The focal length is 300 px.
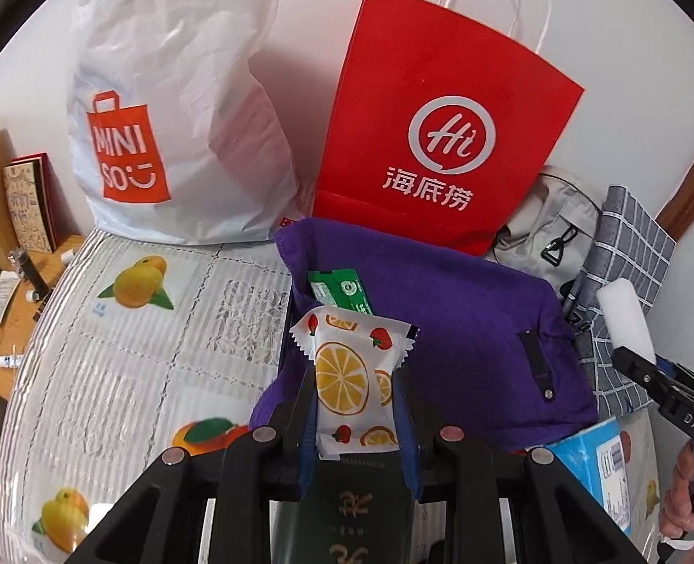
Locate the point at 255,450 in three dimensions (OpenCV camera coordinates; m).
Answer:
(-0.024, 0.043, 0.067)

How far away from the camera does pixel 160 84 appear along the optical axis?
137 millimetres

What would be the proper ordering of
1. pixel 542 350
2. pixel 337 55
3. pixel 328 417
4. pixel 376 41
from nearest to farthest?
pixel 328 417 → pixel 376 41 → pixel 337 55 → pixel 542 350

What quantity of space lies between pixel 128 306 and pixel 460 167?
0.349m

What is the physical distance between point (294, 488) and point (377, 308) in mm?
238

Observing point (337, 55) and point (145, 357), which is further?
point (337, 55)

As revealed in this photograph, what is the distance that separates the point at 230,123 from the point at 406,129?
0.154 meters

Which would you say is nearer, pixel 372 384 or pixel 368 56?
pixel 372 384

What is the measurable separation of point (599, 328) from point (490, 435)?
11.12 inches

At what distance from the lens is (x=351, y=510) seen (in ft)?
0.426

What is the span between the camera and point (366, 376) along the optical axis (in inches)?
4.76

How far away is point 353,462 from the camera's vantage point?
0.149 metres

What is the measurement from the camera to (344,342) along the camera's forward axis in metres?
0.128

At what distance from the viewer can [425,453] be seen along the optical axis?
6.7 cm

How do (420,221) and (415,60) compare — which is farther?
(420,221)

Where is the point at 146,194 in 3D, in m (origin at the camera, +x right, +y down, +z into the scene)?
(-0.166, -0.074, 0.204)

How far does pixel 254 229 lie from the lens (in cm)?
28.8

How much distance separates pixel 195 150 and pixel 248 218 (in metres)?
0.101

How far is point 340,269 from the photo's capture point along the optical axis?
1.004 feet

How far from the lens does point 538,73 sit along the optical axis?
186 mm

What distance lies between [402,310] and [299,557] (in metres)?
0.239

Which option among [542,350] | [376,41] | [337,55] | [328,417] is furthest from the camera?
[542,350]

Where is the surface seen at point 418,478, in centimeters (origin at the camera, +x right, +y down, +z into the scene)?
(1.7, 4.8, 6.2)
